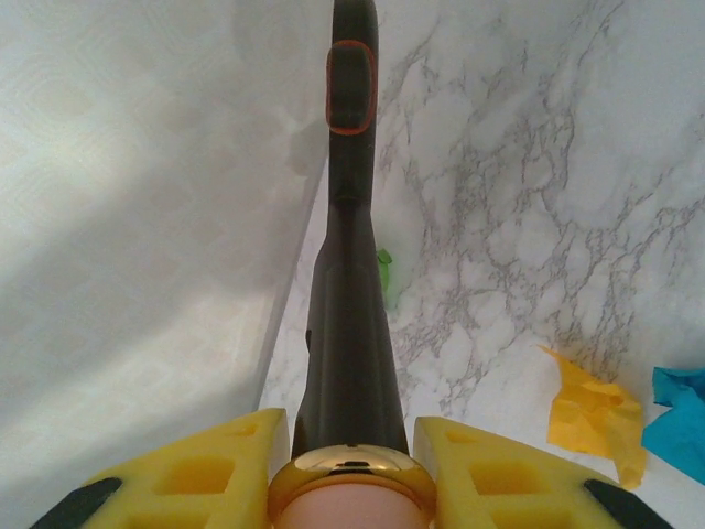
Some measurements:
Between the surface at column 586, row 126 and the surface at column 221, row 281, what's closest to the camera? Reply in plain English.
The surface at column 586, row 126 is closer.
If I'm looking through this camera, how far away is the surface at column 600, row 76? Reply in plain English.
About 212 mm from the camera.
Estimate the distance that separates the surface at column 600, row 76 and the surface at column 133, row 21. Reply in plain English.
Around 258 mm, point to point.
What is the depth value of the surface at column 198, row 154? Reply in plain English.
About 320 mm from the camera.
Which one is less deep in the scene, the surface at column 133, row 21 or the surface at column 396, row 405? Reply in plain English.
It looks like the surface at column 396, row 405 is nearer.
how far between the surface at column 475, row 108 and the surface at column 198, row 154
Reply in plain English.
It's about 197 mm.
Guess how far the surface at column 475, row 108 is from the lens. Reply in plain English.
Looks like 265 mm.
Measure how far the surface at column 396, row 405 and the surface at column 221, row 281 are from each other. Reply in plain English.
About 340 mm, straight-line.
